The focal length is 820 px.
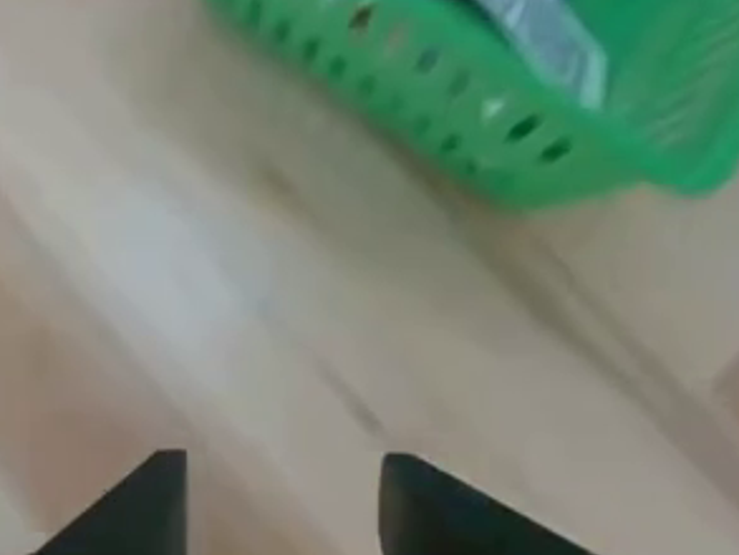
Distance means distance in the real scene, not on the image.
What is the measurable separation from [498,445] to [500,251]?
0.142 feet

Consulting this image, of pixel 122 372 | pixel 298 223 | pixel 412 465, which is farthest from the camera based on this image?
pixel 298 223

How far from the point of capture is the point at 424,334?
183 mm

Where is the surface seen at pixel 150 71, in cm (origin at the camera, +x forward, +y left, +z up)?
(18.0, 4.9, 4.6)

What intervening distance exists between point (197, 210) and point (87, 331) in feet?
0.117

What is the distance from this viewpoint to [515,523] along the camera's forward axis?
0.086 meters

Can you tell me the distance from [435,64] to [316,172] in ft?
0.136

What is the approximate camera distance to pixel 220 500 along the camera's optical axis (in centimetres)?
16.0

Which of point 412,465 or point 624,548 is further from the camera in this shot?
point 624,548

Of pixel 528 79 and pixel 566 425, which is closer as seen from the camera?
pixel 528 79

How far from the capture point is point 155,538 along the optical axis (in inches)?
2.97

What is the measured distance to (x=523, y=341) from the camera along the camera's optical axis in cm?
18.9

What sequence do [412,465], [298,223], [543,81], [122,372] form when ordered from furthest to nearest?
[298,223] → [122,372] → [543,81] → [412,465]

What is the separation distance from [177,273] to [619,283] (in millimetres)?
100

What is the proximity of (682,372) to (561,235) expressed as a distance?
1.59 inches

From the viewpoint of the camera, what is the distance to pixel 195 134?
18.0cm

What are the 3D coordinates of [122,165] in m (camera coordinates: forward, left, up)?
(0.173, 0.053, 0.024)

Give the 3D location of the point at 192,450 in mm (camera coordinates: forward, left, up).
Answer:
(161, 36, -35)

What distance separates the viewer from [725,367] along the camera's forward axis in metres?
0.202

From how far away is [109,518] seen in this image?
79 millimetres

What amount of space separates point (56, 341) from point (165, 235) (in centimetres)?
3.2

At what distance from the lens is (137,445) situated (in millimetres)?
158
